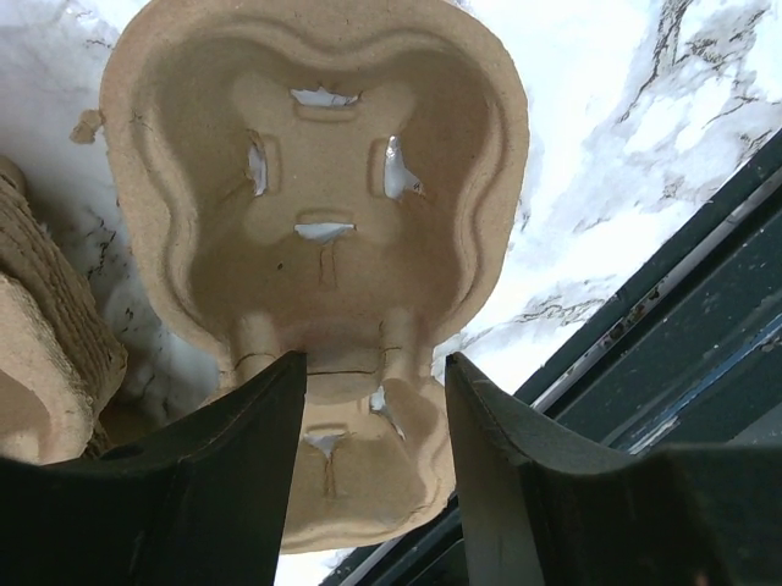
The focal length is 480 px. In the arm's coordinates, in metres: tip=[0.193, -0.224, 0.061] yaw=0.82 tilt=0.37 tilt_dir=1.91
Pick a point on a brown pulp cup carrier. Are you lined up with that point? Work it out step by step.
Brown pulp cup carrier: pixel (264, 119)
Where the gripper would land: (372, 353)
Gap right in the picture ≈ -0.027 m
Gap up in the picture ≈ 0.064 m
Picture right, in the arm's axes = (cos(yaw), sin(yaw)) = (cos(0.82), sin(0.82)) = (0.682, 0.731)
Picture up, in the arm's axes = (-sin(yaw), cos(yaw)) = (-0.731, 0.682)
Move = gap right × picture right + gap up × picture up = -0.027 × (0.682, 0.731) + 0.064 × (-0.731, 0.682) = (-0.065, 0.024) m
Goal = tip + move = (0.193, -0.224) + (-0.065, 0.024) = (0.128, -0.200) m
Distance to move = √((-0.065)² + 0.024²) = 0.069 m
Lined up (within 0.02 m)? 0.069 ≥ 0.02, so no
